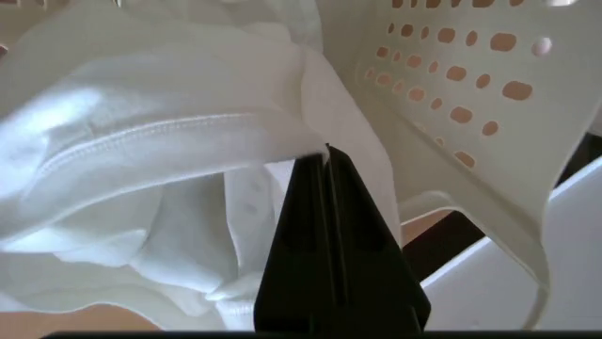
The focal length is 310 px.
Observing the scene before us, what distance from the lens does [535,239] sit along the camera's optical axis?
0.690ft

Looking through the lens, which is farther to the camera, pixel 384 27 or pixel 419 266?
pixel 419 266

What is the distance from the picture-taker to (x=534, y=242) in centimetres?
21.0

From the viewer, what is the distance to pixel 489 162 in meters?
0.255

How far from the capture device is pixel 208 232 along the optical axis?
183mm

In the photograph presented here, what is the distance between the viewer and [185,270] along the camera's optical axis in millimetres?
180

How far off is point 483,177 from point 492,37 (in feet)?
0.421

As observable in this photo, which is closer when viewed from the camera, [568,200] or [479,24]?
[479,24]

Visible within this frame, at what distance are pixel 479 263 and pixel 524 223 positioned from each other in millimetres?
436

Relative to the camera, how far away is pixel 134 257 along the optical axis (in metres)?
0.178

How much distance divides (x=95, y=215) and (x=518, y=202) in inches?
11.06

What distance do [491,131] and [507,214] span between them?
0.074 meters

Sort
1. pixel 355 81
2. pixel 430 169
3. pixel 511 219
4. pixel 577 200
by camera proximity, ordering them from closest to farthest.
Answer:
pixel 511 219 → pixel 430 169 → pixel 355 81 → pixel 577 200

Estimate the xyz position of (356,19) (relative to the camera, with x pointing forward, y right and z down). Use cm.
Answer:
(40.8, 7.5, -20.4)

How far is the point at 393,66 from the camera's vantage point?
14.81 inches

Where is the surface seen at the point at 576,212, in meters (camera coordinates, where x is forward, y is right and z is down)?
(0.549, 0.504, 0.075)

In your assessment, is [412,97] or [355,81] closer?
[412,97]

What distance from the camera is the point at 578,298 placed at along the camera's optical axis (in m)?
0.467

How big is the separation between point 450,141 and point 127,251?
0.280 metres

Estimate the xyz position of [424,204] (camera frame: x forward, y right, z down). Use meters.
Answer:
(0.256, 0.105, 0.028)

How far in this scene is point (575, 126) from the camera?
0.707 feet

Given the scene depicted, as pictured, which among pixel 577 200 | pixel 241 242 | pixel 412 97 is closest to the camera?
pixel 241 242

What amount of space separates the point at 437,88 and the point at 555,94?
0.106m
